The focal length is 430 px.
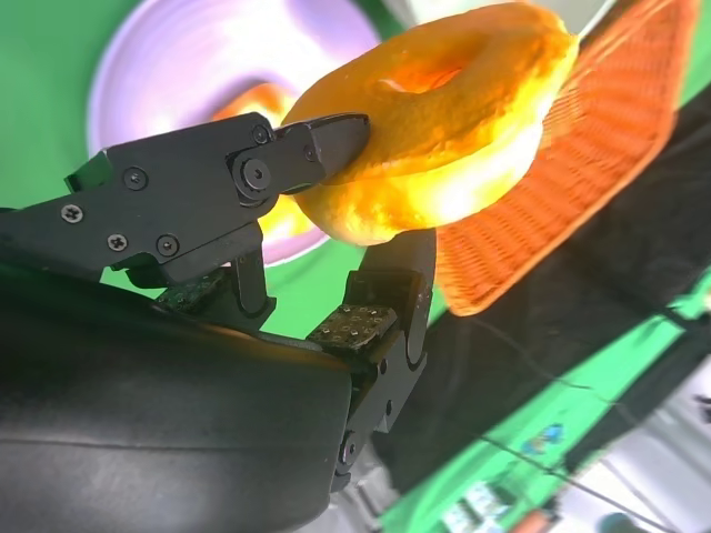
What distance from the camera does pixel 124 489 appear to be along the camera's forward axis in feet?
0.217

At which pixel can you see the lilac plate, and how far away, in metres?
(200, 62), 0.238 metres

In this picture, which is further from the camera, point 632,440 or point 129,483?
point 632,440

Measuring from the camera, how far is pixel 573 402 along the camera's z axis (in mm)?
808

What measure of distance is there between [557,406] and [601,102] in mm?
551

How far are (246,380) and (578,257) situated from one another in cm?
95.0

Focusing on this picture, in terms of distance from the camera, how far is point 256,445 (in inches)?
3.21

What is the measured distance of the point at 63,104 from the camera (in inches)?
8.79

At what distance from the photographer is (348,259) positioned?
1.318ft

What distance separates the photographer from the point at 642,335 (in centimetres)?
81.9

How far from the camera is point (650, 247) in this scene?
868 millimetres

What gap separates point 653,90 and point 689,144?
71.3 centimetres

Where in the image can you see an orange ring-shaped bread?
(440, 123)

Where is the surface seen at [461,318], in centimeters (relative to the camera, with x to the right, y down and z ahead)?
(21.1, 11.0, 90.2)

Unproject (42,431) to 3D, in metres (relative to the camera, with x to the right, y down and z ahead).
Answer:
(-0.044, 0.023, 0.059)

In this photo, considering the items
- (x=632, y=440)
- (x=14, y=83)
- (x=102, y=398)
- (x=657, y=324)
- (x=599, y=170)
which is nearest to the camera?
(x=102, y=398)

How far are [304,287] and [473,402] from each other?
1.810ft

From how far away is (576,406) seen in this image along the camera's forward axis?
32.39 inches

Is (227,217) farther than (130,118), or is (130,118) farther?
(130,118)
